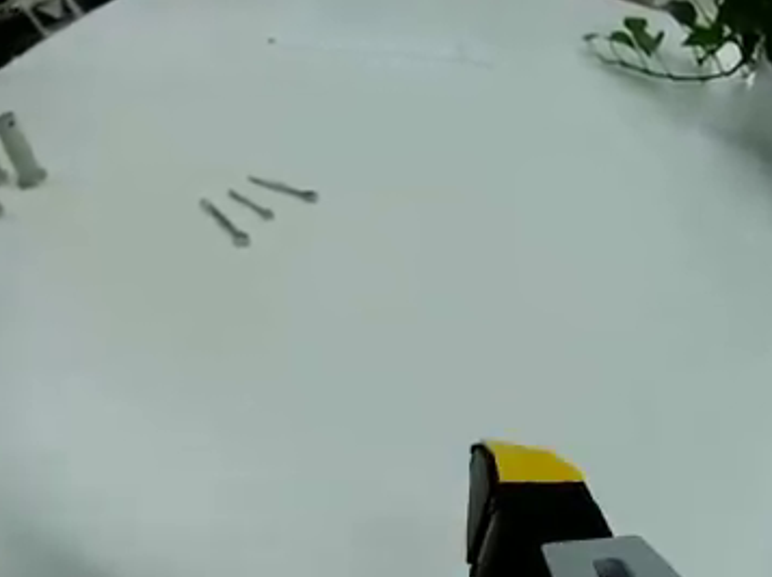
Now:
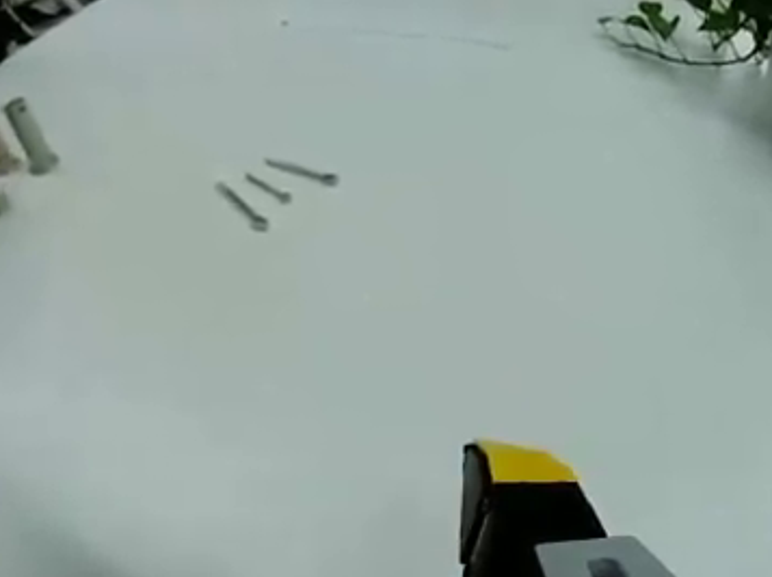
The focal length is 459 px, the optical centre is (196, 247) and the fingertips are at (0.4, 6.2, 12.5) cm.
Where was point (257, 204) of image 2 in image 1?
[239, 220]
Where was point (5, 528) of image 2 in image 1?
out of view
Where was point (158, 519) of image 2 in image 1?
[147, 523]
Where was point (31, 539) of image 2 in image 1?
[24, 540]
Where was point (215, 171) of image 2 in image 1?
[199, 188]
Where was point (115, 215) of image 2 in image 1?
[102, 228]
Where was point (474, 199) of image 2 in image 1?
[456, 215]
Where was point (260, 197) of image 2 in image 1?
[242, 213]
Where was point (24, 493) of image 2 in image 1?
[14, 495]
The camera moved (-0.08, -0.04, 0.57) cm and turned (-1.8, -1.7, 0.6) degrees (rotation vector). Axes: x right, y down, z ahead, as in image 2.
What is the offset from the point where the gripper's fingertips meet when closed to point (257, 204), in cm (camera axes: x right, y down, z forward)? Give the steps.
Same point in image 1: (239, 220)
Lens distortion: small
With the camera's turn undone = (239, 220) rotated by (1.8, 1.7, -0.6) degrees = (253, 205)
Disparity in x = 253 - 257 = -4 px, too small to triangulate
Depth ≈ 26.8 cm
Right of the camera = (x - centre x) × depth / focal length = (257 - 196) × 26.8 / 459 = 3.6 cm
Down from the camera = (y - centre y) × depth / focal length = (204 - 247) × 26.8 / 459 = -2.5 cm
Offset = (right, down, depth) - fingertips = (3.6, -2.5, 26.8) - (0.4, 6.2, 12.5) = (3.2, -8.7, 14.3) cm
If I closed now, would that point be between the fingertips? no
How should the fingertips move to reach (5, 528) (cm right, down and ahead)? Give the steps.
Same point in image 1: out of view, so can't triangulate
Depth ≈ 16.0 cm
Right of the camera ≈ -8.4 cm
Down from the camera ≈ 12.3 cm
Offset = (right, down, depth) - fingertips = (-8.4, 12.3, 16.0) - (0.4, 6.2, 12.5) = (-8.8, 6.1, 3.5) cm
If I closed now, would that point be between the fingertips? no
